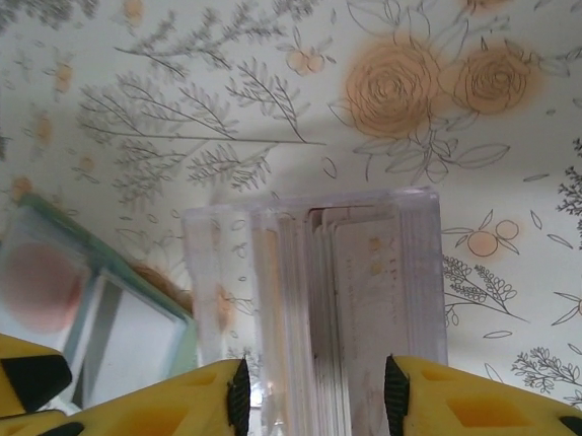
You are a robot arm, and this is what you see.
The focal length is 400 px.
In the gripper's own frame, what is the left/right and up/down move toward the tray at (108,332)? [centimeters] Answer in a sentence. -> The sideways and vertical offset from the gripper's axis to the tray at (108,332) is 11.4 centimeters to the left and 7.5 centimeters down.
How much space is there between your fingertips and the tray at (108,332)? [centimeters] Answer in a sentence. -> Right now, the tray at (108,332) is 17.1 centimeters from the gripper tips.
